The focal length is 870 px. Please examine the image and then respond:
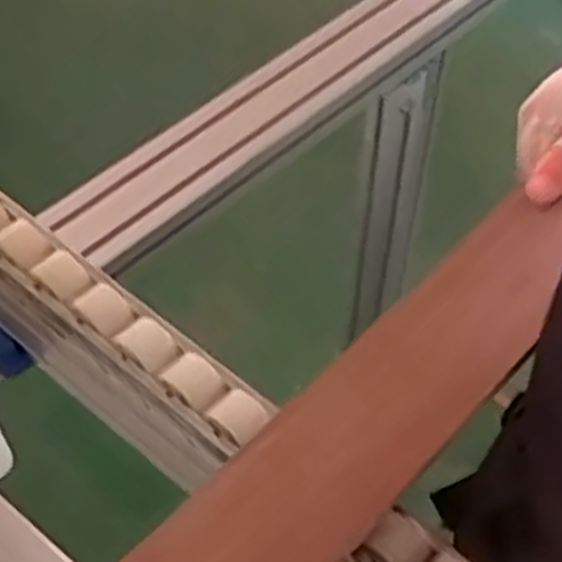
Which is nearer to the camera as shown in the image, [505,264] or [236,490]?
[236,490]

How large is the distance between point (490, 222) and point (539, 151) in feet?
0.224

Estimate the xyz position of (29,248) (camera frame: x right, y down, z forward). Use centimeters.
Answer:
(-15.8, -1.7, 57.8)

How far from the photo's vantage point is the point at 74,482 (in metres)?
1.567

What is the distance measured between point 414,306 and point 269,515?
15.7cm

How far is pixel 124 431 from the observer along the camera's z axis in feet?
2.252

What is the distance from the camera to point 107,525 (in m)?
1.587

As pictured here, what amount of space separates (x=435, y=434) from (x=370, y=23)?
592 mm

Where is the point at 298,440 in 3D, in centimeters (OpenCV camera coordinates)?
(0.9, 8.3, 44.6)

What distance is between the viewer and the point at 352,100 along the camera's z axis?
884 mm

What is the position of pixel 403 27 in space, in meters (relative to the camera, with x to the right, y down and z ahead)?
(0.127, -0.251, 0.945)

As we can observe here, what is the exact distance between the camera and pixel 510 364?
0.481 m

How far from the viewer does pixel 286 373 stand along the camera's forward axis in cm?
158.0

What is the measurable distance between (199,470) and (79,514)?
3.154 ft

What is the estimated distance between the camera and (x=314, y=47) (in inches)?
35.84

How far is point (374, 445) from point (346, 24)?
60.0 cm

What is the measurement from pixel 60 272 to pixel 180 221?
0.226m

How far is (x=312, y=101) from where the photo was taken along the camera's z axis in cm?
86.4

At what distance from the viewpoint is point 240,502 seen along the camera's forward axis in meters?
0.427
